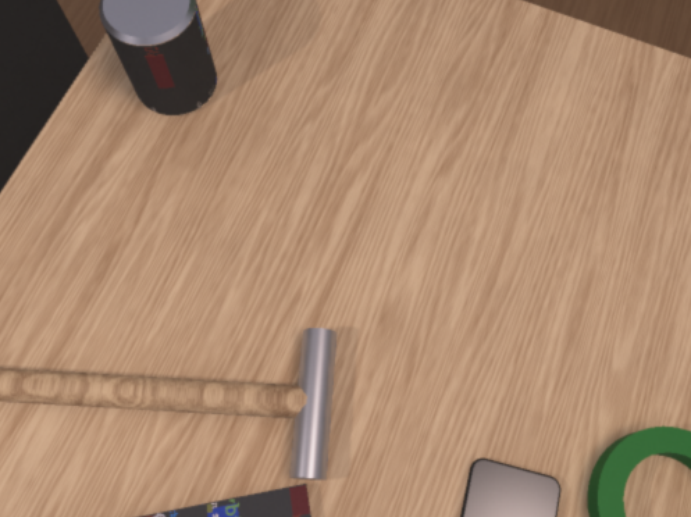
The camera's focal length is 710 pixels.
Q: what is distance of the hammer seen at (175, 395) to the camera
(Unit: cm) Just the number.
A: 53.7
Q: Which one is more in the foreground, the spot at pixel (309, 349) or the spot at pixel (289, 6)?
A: spot at pixel (309, 349)
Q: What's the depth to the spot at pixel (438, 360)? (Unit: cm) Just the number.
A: 57.1
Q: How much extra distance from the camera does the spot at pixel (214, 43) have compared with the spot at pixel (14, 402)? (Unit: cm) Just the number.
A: 12.7
